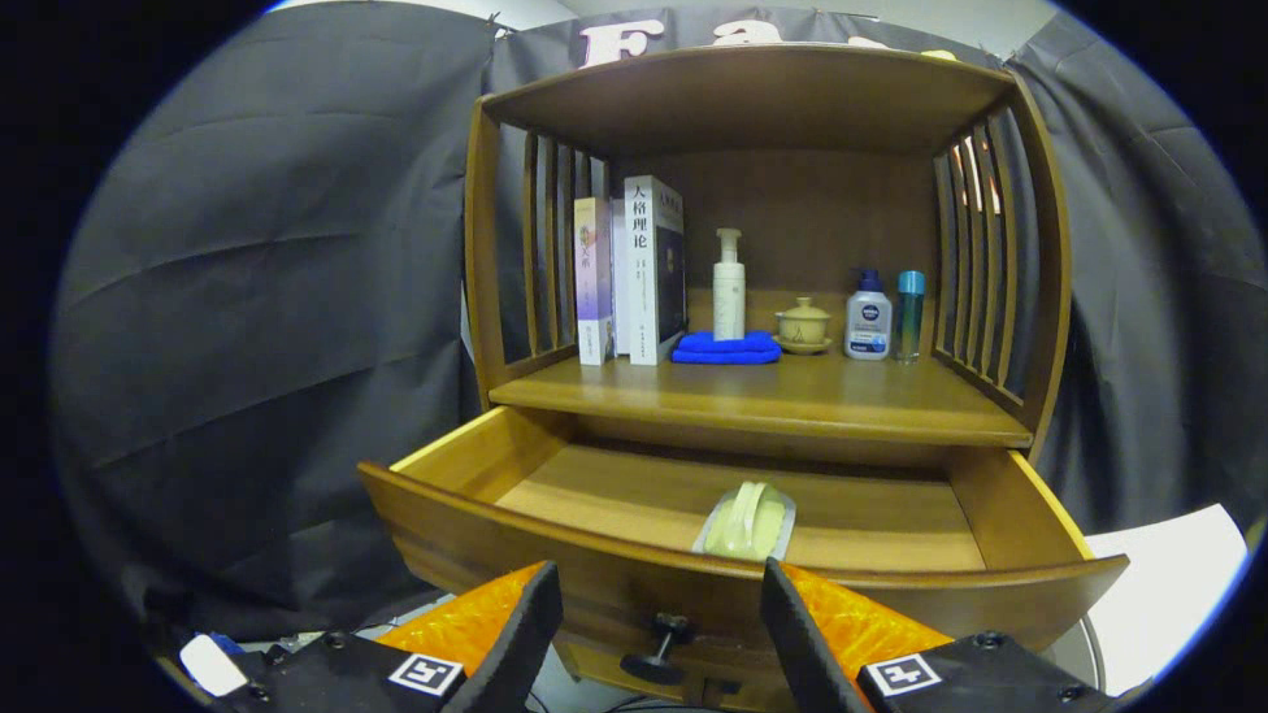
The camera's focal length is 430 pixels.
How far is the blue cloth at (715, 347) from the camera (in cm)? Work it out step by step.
Actual size ≈ 12.9 cm
Endpoints: (674, 349), (778, 346)
Apparent size = √((778 - 674)² + (349 - 346)²) = 104 px
Distance = focal length × actual size / apparent size = 430 × 12.9 / 104 = 53.3 cm
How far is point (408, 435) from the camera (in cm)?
82.5
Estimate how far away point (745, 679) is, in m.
0.204
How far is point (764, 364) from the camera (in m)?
0.516
